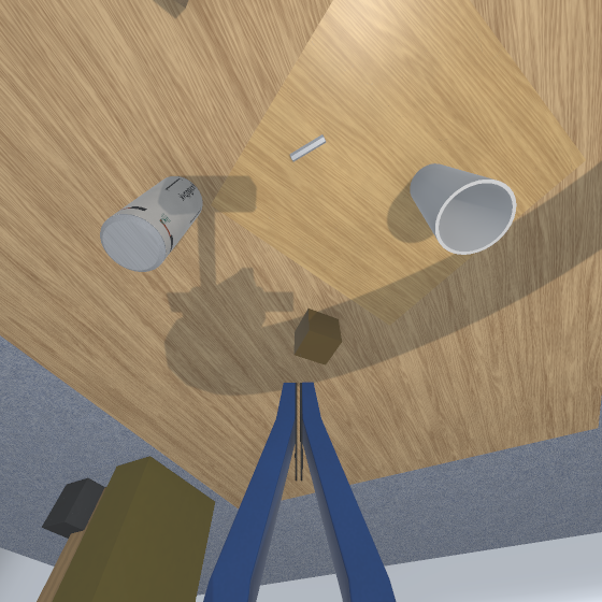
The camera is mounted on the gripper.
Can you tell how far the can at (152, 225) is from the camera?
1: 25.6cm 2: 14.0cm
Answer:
1
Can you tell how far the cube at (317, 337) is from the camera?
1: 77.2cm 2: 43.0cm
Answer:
2
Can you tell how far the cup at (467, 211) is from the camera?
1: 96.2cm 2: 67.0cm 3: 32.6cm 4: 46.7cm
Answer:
3
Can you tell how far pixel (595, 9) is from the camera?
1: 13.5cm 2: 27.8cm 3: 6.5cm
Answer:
2
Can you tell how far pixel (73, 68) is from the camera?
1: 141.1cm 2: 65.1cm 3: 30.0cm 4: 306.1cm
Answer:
3
